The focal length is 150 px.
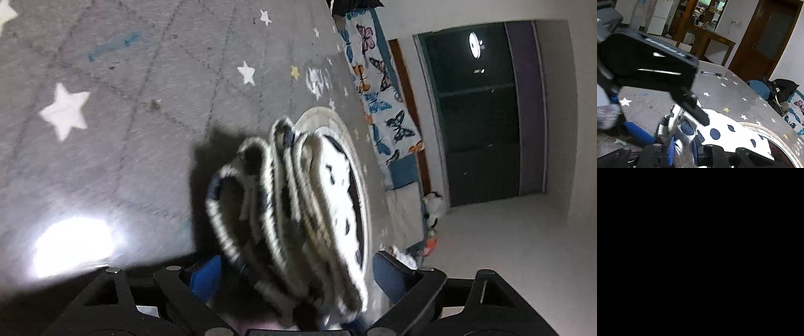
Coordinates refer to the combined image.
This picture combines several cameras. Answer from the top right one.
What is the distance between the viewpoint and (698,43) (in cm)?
312.8

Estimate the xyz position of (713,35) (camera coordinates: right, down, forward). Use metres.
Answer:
(0.259, -0.882, 2.550)

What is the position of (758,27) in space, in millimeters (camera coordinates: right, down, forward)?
(1124, -1109, 2526)

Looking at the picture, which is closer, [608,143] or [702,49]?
[608,143]

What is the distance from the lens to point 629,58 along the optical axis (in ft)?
0.364

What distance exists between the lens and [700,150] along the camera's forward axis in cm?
9.6

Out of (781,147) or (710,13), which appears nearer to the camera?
(781,147)

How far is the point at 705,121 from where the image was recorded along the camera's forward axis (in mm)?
148

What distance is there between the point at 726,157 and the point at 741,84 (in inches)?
25.00

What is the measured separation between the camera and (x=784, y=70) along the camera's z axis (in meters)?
2.001

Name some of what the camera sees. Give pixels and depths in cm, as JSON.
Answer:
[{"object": "black bag", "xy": [779, 89], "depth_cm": 159.8}, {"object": "pen", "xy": [713, 73], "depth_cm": 62.4}, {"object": "grey star-print table cover", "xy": [747, 93], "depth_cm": 61.8}]

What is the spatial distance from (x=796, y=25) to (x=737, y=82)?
2.032 metres

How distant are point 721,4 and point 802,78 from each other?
2.575m

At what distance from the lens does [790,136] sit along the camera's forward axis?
43.9 cm

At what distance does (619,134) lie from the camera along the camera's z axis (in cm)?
18.7

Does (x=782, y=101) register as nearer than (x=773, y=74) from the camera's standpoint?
Yes

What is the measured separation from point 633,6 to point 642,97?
15.444 feet

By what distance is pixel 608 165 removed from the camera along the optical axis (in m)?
0.054
